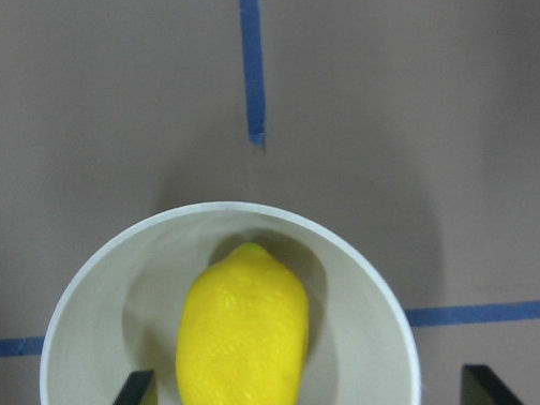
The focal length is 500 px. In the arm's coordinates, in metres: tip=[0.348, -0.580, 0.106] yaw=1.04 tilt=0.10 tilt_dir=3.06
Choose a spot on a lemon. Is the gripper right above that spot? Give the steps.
Lemon: pixel (241, 348)
Where the gripper would land: (302, 332)
Offset right in the picture ~ -0.025 m
Offset up in the picture ~ -0.004 m
Picture right, in the arm's axes = (cos(yaw), sin(yaw)) = (cos(1.04), sin(1.04)) = (0.506, 0.862)
Picture up, in the arm's axes = (-sin(yaw), cos(yaw)) = (-0.862, 0.506)
Move = offset right * picture right + offset up * picture up = -0.025 * (0.506, 0.862) + (-0.004) * (-0.862, 0.506) = (-0.009, -0.024) m
New position = tip + move = (0.348, -0.580) + (-0.009, -0.024) = (0.339, -0.604) m
Length of the move = sqrt((-0.009)**2 + (-0.024)**2) = 0.026 m
Lined up (within 0.02 m)? 0.026 >= 0.02, so no
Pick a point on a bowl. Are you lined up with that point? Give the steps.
Bowl: pixel (115, 319)
Where the gripper would land: (302, 332)
Offset right in the picture ~ -0.088 m
Offset up in the picture ~ 0.000 m
Picture right, in the arm's axes = (cos(yaw), sin(yaw)) = (cos(1.04), sin(1.04)) = (0.506, 0.862)
Picture up, in the arm's axes = (-sin(yaw), cos(yaw)) = (-0.862, 0.506)
Move = offset right * picture right + offset up * picture up = -0.088 * (0.506, 0.862) + 0.000 * (-0.862, 0.506) = (-0.045, -0.076) m
New position = tip + move = (0.348, -0.580) + (-0.045, -0.076) = (0.303, -0.656) m
Length of the move = sqrt((-0.045)**2 + (-0.076)**2) = 0.088 m
Lined up (within 0.02 m)? 0.088 >= 0.02, so no
